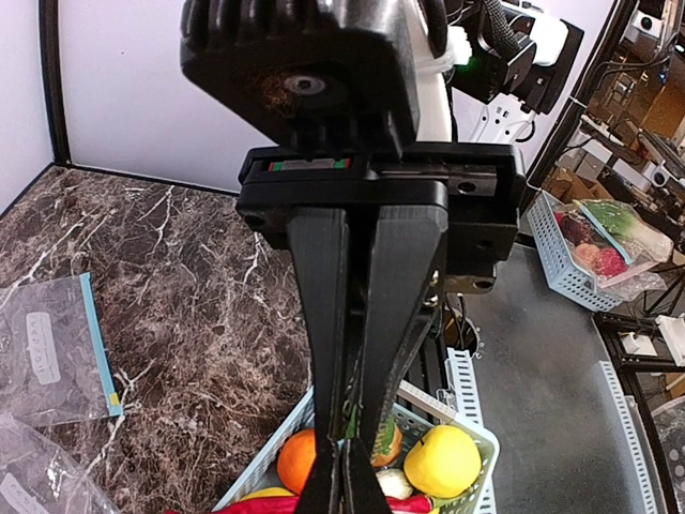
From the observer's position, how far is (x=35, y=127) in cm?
54.4

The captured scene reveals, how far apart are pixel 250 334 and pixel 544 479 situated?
1.510ft

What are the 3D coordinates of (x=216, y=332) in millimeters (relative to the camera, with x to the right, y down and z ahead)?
(-151, 96, 455)

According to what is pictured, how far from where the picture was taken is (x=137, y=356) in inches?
15.67

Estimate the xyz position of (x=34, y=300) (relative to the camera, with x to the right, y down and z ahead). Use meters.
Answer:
(-0.412, 0.058, 0.388)

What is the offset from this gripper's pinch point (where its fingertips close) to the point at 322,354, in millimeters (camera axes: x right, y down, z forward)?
(-6, -26, 14)

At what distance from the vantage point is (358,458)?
0.255 feet

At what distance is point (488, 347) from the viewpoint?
546 mm

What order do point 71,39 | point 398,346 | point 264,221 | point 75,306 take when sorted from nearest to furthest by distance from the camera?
point 398,346
point 264,221
point 75,306
point 71,39

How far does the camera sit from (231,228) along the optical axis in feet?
1.963

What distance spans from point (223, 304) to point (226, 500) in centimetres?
28.3

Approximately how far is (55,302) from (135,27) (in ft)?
1.586

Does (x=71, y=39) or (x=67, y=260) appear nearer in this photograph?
(x=67, y=260)

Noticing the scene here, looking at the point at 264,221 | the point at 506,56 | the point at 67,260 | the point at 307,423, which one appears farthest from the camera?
the point at 67,260

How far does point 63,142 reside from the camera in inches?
25.04

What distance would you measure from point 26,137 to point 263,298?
589mm

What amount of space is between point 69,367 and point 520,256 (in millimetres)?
858

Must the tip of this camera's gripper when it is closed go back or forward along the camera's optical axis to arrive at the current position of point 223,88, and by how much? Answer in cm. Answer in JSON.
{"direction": "back", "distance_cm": 3.7}

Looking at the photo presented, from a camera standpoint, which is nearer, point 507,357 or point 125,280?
point 125,280

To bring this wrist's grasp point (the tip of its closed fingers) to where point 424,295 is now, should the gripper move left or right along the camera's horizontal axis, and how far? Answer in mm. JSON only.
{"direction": "right", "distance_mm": 24}

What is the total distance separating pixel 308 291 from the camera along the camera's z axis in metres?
0.110

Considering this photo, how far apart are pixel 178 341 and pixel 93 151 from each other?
53.9 cm

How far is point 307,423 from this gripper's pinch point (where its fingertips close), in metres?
0.304

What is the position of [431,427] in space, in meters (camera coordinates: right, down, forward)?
(0.110, 0.190, 0.373)

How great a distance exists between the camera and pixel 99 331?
1.312 ft

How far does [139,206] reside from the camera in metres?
0.582
